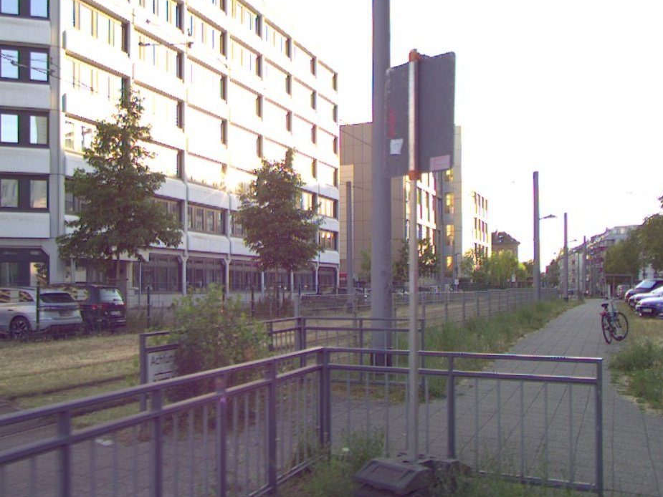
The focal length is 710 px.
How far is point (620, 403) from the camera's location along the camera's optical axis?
9299 mm

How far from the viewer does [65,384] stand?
9730 mm

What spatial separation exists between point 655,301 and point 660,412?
2316 cm

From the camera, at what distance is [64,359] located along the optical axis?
13.3 m

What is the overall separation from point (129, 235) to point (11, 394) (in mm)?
14850

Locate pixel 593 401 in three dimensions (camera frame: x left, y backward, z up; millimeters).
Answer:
(-3190, -9390, -1838)

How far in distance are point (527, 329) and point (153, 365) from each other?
15.9m

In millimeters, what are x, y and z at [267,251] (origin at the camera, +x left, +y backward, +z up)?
(3319, -36046, -131)

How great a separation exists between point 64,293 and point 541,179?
2325 cm

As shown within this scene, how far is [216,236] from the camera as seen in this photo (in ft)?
162

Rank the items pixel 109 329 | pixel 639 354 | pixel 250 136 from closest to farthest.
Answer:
pixel 639 354 → pixel 109 329 → pixel 250 136

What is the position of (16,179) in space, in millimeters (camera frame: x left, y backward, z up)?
(15725, -33743, 3369)

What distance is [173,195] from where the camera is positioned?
4471cm

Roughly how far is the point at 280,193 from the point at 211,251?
13.1 meters

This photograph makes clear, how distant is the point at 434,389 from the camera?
31.5ft

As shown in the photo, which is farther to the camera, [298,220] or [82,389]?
[298,220]

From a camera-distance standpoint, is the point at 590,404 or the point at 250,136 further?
the point at 250,136

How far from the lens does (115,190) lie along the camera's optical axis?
80.3 feet

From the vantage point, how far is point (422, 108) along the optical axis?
4941 millimetres

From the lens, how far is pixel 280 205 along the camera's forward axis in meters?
37.3

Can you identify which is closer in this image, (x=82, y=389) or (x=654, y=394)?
(x=82, y=389)

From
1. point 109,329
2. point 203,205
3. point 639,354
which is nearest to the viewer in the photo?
point 639,354

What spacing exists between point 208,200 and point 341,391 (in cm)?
4017
